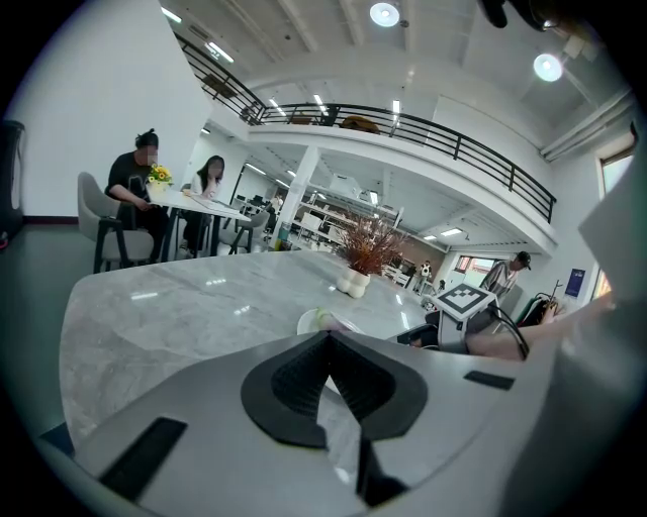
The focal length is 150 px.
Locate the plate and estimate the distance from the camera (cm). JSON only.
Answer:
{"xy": [305, 322], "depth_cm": 24.9}

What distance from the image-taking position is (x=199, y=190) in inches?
53.79

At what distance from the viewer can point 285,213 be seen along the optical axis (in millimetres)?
3051

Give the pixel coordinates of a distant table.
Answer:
(206,205)

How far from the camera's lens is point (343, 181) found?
2642mm

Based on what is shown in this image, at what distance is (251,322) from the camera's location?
21.4cm

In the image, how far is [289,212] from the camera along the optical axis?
3.014 metres

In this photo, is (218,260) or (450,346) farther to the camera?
(218,260)

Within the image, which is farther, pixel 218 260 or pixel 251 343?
pixel 218 260

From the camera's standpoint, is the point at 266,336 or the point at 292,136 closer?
the point at 266,336

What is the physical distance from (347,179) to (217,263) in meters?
2.787

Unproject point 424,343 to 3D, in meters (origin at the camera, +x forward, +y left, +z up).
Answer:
(0.161, -0.127, -0.110)

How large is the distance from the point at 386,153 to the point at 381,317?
2.880 metres

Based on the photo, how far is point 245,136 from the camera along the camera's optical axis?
3433mm

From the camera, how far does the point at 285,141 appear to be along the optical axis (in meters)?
3.028

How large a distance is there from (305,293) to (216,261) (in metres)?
0.241

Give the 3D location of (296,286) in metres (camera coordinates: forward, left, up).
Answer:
(0.400, 0.076, -0.075)

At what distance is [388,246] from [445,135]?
11.577 ft

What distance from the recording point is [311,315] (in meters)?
0.277
